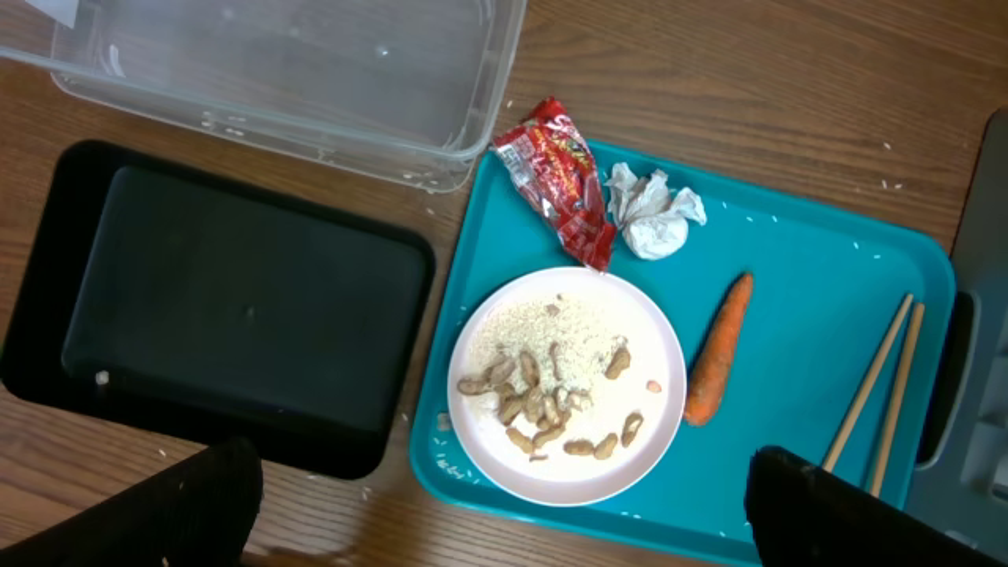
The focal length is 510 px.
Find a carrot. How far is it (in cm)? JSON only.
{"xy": [709, 380], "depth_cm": 39.7}
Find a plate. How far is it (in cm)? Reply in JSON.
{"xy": [506, 466], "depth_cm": 40.3}
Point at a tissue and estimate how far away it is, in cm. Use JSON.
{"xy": [652, 214], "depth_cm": 39.0}
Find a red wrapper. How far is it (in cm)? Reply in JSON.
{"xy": [544, 151], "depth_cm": 38.4}
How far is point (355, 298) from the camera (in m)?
0.402
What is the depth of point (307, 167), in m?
0.400
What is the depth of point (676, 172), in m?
0.410
